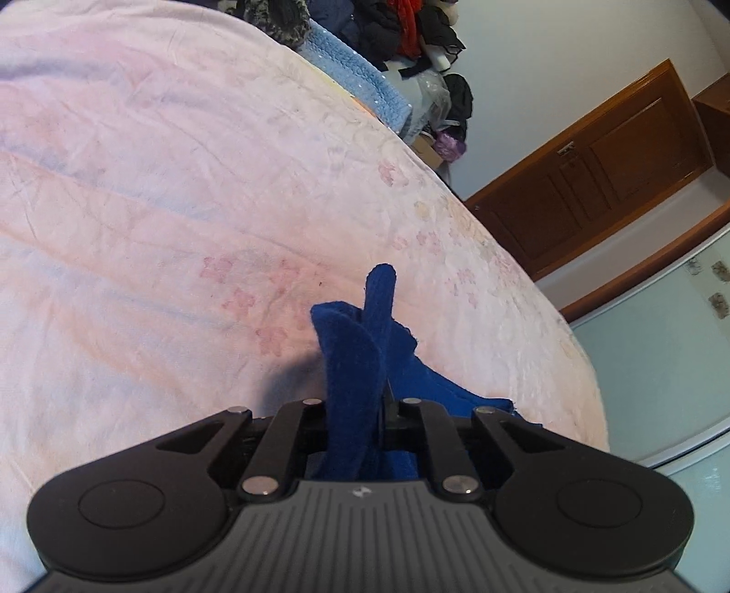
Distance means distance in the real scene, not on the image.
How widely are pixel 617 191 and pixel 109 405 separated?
279.6 cm

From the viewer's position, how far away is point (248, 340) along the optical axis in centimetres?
18.3

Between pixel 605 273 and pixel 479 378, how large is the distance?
2436 millimetres

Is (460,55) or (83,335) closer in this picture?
(83,335)

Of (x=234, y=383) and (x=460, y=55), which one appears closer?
(x=234, y=383)

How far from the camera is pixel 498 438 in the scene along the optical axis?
7.4 centimetres

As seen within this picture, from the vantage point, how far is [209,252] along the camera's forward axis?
18.7cm

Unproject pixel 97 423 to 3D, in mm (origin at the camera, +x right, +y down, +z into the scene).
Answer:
(-114, 52, 107)

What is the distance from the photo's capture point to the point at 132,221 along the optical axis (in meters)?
0.16

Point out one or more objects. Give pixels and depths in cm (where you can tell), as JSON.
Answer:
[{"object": "small dark blue knitted garment", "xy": [365, 347]}, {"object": "pale pink bedspread", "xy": [159, 205], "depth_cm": 17.4}, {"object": "wooden cabinet", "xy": [593, 174], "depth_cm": 186.8}, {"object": "pale green patterned panel", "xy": [662, 356]}, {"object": "light blue blanket", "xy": [355, 78], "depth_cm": 62.4}]

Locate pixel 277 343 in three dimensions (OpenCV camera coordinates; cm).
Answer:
(-4.9, 2.4, 19.5)

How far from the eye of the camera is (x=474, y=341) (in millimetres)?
369

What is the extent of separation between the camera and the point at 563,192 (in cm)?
204.0

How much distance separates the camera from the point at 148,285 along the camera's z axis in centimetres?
15.2

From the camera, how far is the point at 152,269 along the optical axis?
0.16m

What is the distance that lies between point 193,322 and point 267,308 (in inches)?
1.93

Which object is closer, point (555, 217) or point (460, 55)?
point (460, 55)

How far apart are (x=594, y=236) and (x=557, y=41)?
148.1cm
